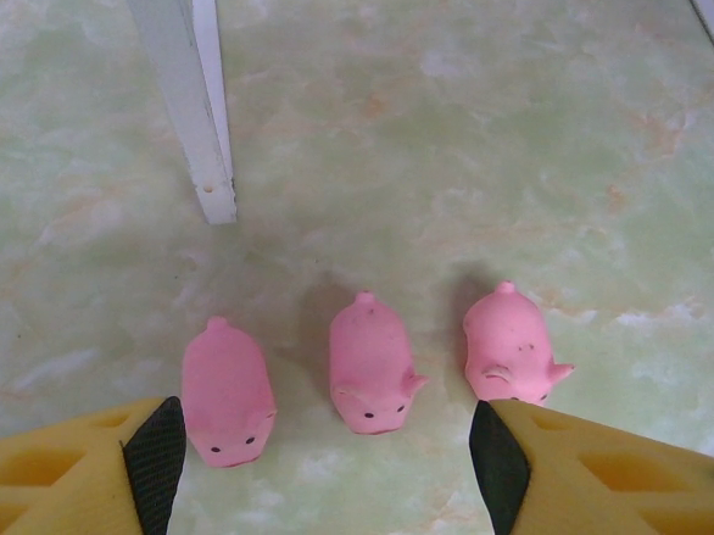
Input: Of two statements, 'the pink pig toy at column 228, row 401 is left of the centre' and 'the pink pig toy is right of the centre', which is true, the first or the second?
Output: The first
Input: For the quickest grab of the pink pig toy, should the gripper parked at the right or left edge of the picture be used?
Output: Left
